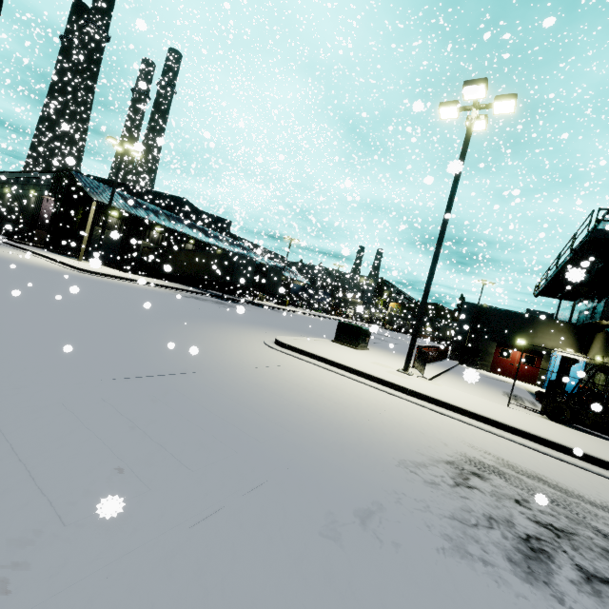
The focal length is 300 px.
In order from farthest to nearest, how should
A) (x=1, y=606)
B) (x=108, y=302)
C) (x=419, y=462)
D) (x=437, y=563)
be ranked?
(x=108, y=302) → (x=419, y=462) → (x=437, y=563) → (x=1, y=606)

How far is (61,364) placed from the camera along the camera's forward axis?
4648 mm

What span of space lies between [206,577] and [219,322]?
12.1 meters

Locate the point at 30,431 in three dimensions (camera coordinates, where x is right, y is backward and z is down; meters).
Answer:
(-2.62, -2.92, 1.22)

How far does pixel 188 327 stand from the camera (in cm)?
1036

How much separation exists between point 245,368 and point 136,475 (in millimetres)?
4414

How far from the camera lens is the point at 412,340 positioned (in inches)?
433

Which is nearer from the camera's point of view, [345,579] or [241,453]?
[345,579]

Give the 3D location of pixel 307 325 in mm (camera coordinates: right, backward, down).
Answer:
(267, -24375, 1714)

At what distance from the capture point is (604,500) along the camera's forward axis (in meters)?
4.91

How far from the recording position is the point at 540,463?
19.2 feet

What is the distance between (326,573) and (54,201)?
38816 mm

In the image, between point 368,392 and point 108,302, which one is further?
point 108,302

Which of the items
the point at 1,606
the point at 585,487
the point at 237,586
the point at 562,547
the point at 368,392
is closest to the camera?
the point at 1,606

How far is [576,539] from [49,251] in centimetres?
3765

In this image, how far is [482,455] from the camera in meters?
5.52

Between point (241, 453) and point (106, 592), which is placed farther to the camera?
point (241, 453)

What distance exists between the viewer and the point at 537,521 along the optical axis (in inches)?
145

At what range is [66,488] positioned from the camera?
7.72 ft

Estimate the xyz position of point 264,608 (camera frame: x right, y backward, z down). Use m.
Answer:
(-0.25, -1.86, 1.86)

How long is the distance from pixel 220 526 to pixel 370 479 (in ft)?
6.46

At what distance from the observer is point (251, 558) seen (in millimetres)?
2174

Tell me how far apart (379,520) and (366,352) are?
11.7 metres
